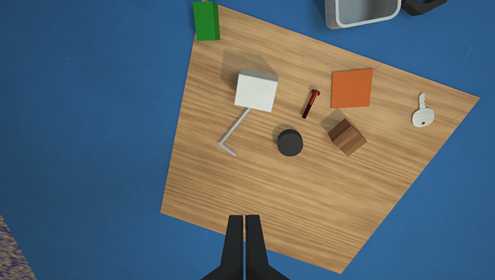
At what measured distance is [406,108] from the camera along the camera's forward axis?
29.2 cm

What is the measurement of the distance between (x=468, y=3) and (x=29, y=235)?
0.834m

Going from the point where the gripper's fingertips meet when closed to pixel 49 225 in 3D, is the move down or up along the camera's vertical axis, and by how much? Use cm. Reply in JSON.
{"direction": "down", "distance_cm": 13.2}

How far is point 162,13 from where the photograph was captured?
285 millimetres

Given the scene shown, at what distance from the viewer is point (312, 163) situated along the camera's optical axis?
341 mm

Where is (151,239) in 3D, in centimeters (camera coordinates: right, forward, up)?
(-19.0, 45.9, -20.0)

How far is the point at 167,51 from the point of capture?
0.304 meters

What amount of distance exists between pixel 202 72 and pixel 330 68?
16.4 cm

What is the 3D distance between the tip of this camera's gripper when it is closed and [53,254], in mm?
634

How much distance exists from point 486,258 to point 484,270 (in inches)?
1.14

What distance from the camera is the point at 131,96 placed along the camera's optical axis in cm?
33.7

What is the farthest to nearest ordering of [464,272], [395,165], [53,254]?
1. [53,254]
2. [464,272]
3. [395,165]

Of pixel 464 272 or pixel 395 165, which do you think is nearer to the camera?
pixel 395 165

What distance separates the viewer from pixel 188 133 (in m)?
0.347

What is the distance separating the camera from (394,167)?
32.7cm

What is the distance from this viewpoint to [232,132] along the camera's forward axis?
1.105 feet

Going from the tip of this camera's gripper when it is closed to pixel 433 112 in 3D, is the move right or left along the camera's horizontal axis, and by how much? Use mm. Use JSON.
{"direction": "right", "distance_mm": 233}

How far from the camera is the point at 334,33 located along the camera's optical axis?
0.270 m

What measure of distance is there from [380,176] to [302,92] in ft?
0.562

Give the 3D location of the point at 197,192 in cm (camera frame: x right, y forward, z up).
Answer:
(-8.6, 39.2, -9.0)

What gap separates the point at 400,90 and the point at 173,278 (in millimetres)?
550

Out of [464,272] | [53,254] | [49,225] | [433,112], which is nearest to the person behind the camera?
[433,112]

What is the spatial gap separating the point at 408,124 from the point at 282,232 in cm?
25.7

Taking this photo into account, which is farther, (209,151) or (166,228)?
(166,228)

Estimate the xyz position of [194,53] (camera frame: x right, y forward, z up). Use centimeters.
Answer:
(-6.7, 29.7, 11.3)

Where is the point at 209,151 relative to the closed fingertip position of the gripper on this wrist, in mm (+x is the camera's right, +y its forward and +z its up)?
(-57, 235, 30)
